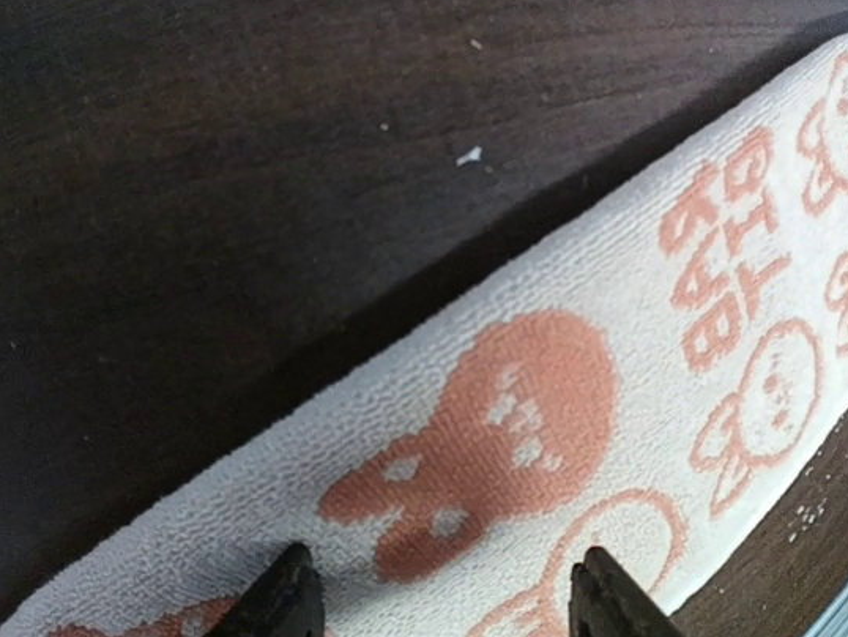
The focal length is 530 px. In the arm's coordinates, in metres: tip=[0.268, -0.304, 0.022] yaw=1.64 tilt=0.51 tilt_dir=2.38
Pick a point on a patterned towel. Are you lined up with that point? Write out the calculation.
Patterned towel: pixel (628, 393)
Where the gripper would land: (429, 551)
Error right in the picture ≈ 0.048 m
Error up in the picture ≈ 0.030 m
Picture right, in the arm's axes = (cos(yaw), sin(yaw)) = (cos(1.64), sin(1.64)) = (-0.069, 0.998)
Picture up, in the arm's axes = (-sin(yaw), cos(yaw)) = (-0.998, -0.069)
Move = error right × picture right + error up × picture up = 0.048 × (-0.069, 0.998) + 0.030 × (-0.998, -0.069) = (-0.033, 0.046) m
Goal = tip + move = (0.268, -0.304) + (-0.033, 0.046) = (0.235, -0.258) m
Distance to move = √((-0.033)² + 0.046²) = 0.057 m
Lined up (within 0.02 m)? 0.057 ≥ 0.02, so no
